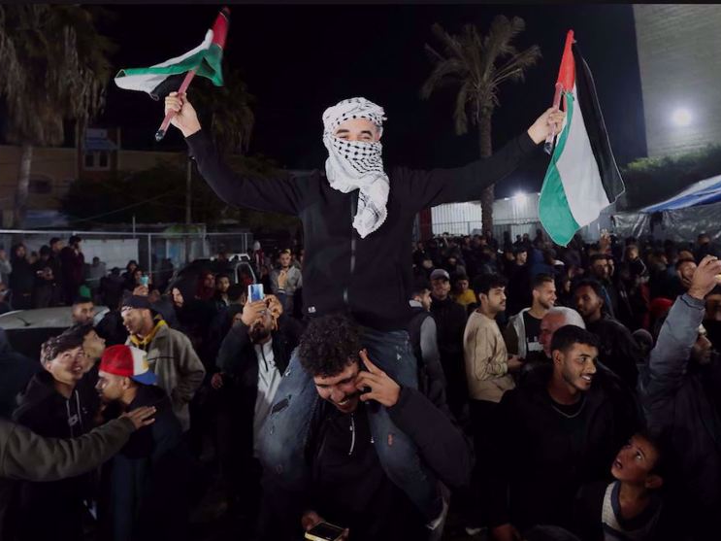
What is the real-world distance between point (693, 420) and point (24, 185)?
21.5 metres

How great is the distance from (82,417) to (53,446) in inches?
35.3

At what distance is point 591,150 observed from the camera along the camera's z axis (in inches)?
135

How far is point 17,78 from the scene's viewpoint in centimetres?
1451

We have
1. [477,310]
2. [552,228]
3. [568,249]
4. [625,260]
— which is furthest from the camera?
[568,249]

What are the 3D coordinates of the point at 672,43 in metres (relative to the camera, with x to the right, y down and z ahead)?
(17.09, -12.41, 30.11)

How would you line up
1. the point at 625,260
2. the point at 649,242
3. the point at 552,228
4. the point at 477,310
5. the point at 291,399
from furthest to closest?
1. the point at 649,242
2. the point at 625,260
3. the point at 477,310
4. the point at 552,228
5. the point at 291,399

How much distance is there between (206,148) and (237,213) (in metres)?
28.9

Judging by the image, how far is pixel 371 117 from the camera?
2728 millimetres

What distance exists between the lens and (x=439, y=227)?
35.2m

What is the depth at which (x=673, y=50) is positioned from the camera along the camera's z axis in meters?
30.1

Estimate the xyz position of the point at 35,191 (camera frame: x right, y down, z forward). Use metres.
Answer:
(-23.95, -5.79, 40.65)

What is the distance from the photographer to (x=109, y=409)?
3.60 m

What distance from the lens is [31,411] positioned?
11.2ft

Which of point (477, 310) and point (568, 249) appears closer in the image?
point (477, 310)

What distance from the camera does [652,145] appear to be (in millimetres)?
30669

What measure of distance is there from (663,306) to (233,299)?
4.58m

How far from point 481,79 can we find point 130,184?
21.7 m

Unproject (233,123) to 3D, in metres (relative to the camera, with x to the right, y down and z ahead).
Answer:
(-6.60, -7.62, 28.65)

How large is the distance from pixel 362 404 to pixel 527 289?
6289 mm

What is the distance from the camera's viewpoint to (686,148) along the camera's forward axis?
29730mm

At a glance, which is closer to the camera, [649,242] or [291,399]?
[291,399]

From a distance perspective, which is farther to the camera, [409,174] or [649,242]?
[649,242]
